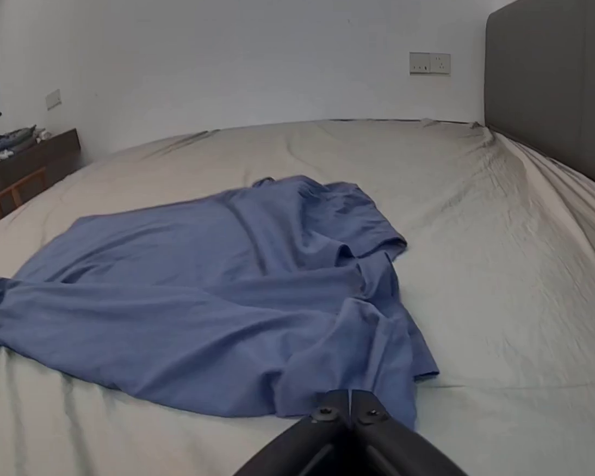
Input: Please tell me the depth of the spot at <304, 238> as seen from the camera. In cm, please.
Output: 35.2
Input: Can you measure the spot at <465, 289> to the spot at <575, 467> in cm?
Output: 18.6
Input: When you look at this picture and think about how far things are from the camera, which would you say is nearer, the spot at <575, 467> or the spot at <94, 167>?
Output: spot at <575, 467>
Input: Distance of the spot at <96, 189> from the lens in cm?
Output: 88.1
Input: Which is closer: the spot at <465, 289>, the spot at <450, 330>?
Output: spot at <450, 330>
